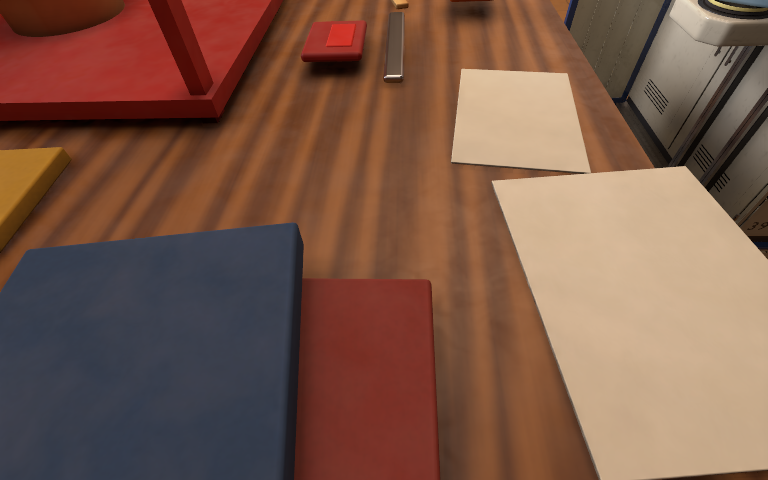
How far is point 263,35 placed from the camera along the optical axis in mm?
662

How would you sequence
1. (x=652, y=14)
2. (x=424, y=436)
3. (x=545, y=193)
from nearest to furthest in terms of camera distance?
(x=424, y=436), (x=545, y=193), (x=652, y=14)

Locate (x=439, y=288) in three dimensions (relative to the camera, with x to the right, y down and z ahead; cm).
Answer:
(4.8, 4.2, 34.2)

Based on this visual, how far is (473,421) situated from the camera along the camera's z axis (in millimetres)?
271

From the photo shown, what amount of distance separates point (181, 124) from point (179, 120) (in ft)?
0.04

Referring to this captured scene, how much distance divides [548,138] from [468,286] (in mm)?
237

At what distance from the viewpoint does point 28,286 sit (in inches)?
11.05

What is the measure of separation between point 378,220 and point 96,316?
24.0 cm

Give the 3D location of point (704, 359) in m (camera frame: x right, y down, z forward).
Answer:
(0.233, 0.087, 0.288)

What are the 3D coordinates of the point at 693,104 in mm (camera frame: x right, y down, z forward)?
(947, -415, 1210)

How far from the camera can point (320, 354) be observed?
10.63 inches

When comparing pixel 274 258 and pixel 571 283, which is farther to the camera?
pixel 571 283

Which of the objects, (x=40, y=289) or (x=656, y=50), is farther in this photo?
(x=656, y=50)

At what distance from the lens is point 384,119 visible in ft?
1.68

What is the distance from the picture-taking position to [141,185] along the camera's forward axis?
44.8cm

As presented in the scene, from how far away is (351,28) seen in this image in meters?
0.62

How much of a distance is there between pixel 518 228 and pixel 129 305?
12.77 inches

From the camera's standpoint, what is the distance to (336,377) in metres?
0.26

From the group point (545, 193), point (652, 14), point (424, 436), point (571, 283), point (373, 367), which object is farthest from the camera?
point (652, 14)

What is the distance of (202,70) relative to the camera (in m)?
0.48

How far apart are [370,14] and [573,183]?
0.54m

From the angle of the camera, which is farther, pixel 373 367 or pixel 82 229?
pixel 82 229

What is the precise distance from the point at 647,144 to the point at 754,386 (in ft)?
4.60
